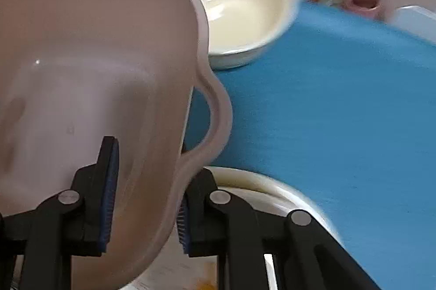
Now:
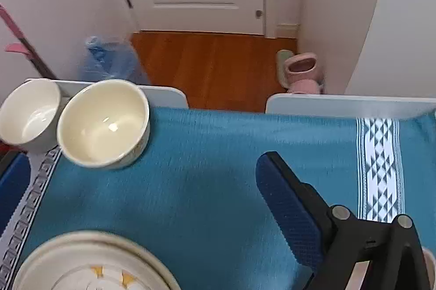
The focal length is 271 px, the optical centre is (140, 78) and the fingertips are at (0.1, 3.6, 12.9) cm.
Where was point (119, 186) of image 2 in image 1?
[229, 93]
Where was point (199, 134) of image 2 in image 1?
[331, 38]
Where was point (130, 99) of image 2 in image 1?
out of view
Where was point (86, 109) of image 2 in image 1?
out of view
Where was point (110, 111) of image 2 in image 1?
out of view
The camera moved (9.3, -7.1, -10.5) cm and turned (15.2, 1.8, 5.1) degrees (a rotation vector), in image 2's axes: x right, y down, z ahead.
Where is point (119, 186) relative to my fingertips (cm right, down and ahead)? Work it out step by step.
Same point in image 1: (229, 93)
Lens distortion: small
With the camera's turn undone = (229, 93) rotated by (-15.2, -1.8, -5.1) degrees = (228, 159)
Parallax in x = 228 - 119 = 109 px
Pixels from centre = 228 - 140 = 88 px
Depth = (focal length · move right - pixels from centre · move ahead) / parallax = (271 · 9.3 - 88 · (-10.5)) / 109 = (2520.3 - (-924)) / 109 = 3444.3 / 109 = 31.6 cm
Right of the camera ≈ -2.5 cm
Down from the camera ≈ 13.3 cm
Offset = (right, down, depth) - fingertips = (-2.5, 13.3, 31.6) - (0.1, 3.6, 12.9) = (-2.6, 9.7, 18.7) cm
Between the fingers? no
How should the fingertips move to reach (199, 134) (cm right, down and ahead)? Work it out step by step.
Same point in image 1: (331, 38)
Lens distortion: too large to triangulate
Estimated depth ≈ 32.3 cm
Right of the camera ≈ 7.3 cm
Down from the camera ≈ 6.8 cm
Offset = (right, down, depth) - fingertips = (7.3, 6.8, 32.3) - (0.1, 3.6, 12.9) = (7.2, 3.2, 19.4) cm
Between the fingers? no
